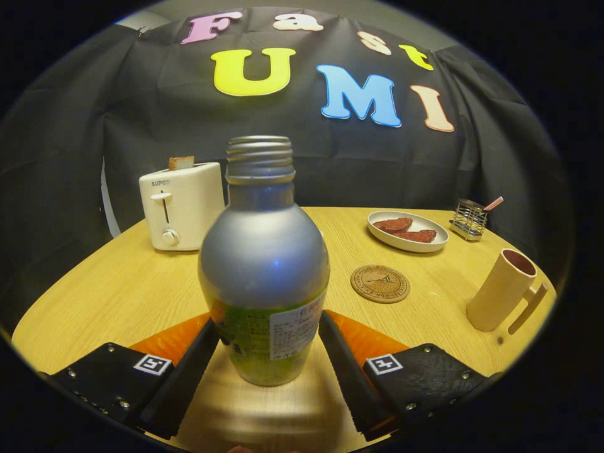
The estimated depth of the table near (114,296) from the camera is 17.7 cm.
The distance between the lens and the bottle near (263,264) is 7.3 cm.
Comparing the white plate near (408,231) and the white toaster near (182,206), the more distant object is the white plate.
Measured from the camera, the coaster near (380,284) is 25.2 cm away.
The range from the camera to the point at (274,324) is 7.9 cm.
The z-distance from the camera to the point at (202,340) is 9.1 cm.
